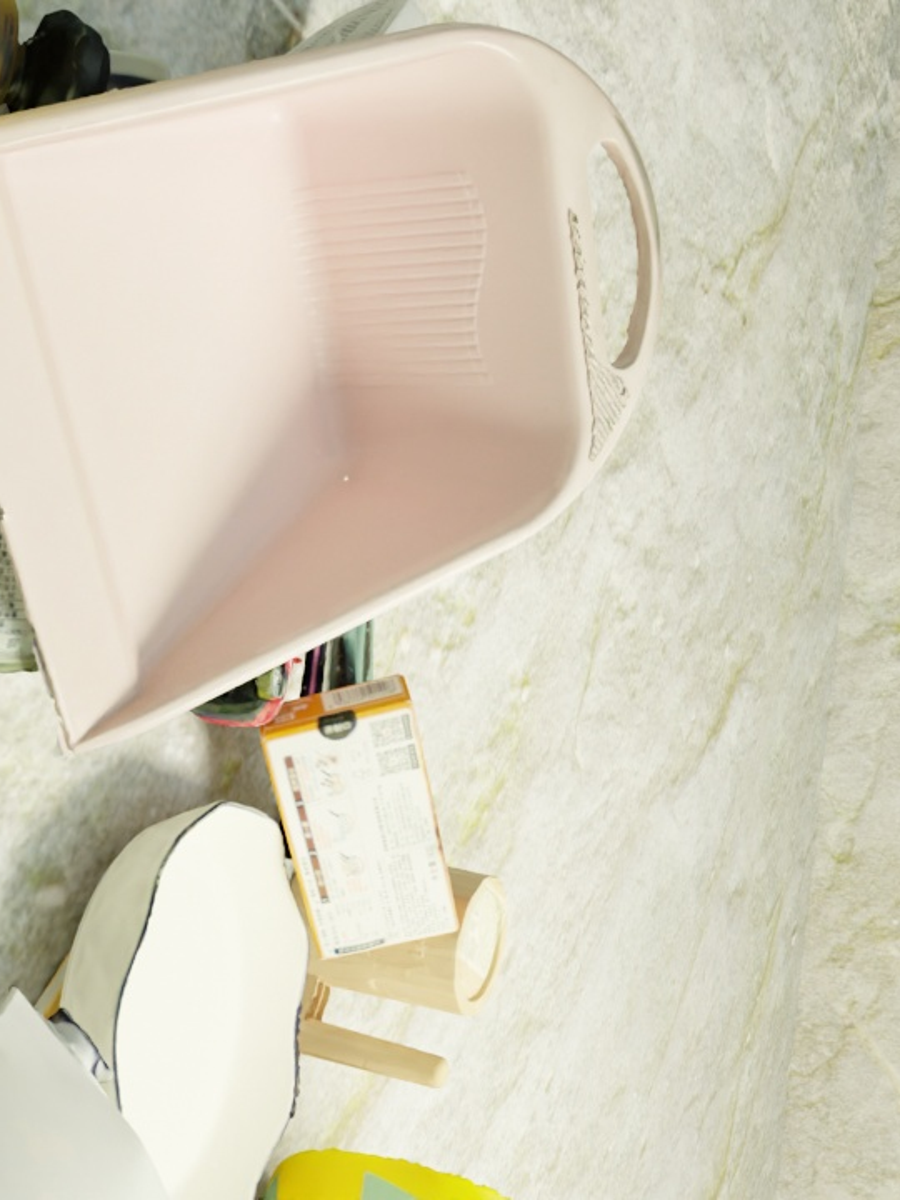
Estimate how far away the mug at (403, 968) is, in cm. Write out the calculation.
Edge pixels: (455, 868), (399, 1080)
True span: about 12.3 cm
Apparent span = sqrt((455 - 399)^2 + (1080 - 868)^2) = 219 px
Focal length: about 1530 px
Depth = focal length * true span / apparent span = 1530 * 12.3 / 219 = 85.9 cm
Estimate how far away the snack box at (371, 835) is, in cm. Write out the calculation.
Edge pixels: (330, 690), (391, 946)
True span: about 13.2 cm
Apparent span = sqrt((391 - 330)^2 + (946 - 690)^2) = 263 px
Depth = focal length * true span / apparent span = 1530 * 13.2 / 263 = 76.8 cm
